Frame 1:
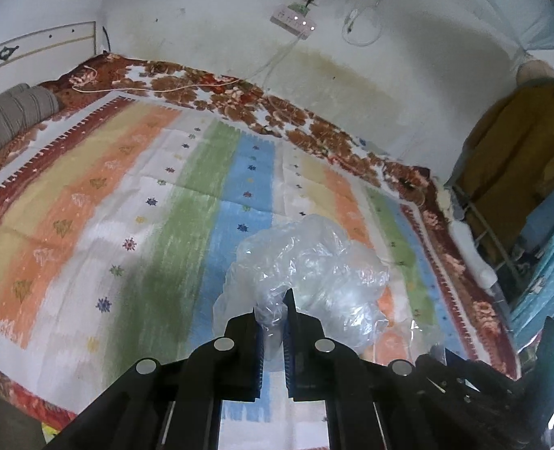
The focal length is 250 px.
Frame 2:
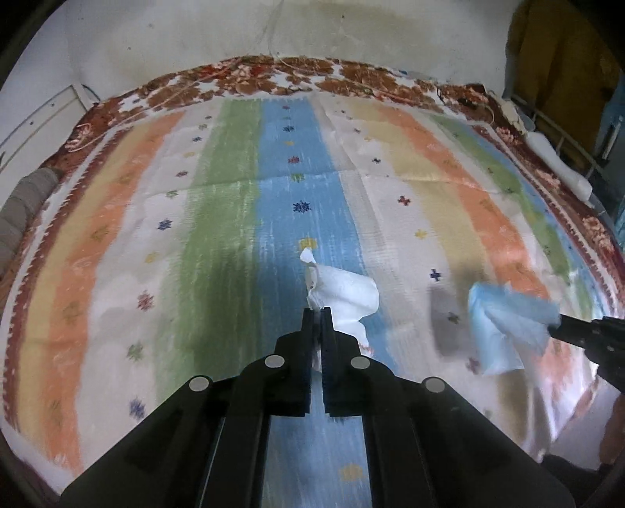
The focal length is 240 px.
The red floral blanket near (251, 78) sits 62.5 cm from the camera.
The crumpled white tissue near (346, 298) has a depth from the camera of 14.1 cm.
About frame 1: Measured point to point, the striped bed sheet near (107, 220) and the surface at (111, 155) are 21.1 cm apart.
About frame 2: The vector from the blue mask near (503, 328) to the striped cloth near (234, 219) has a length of 30.4 cm.
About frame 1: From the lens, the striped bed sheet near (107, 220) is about 35.5 cm away.
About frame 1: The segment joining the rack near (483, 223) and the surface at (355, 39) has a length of 108.3 cm.
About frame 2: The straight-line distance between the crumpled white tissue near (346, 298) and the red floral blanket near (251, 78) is 83.3 cm.
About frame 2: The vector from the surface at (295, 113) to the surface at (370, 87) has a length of 39.2 cm.
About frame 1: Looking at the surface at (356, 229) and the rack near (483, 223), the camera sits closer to the surface at (356, 229).
